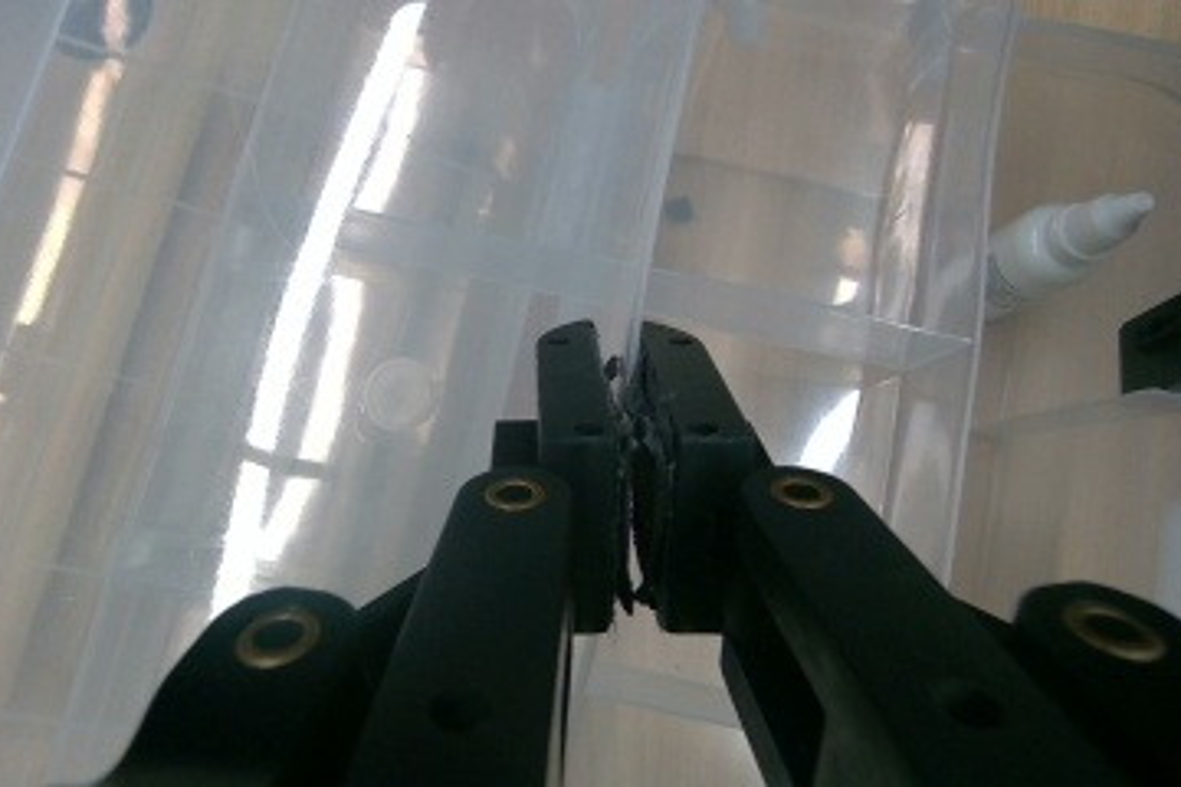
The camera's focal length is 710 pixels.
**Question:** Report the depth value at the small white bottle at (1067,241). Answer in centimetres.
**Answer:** 23.5 cm

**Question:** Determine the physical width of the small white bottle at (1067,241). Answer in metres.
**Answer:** 0.027 m

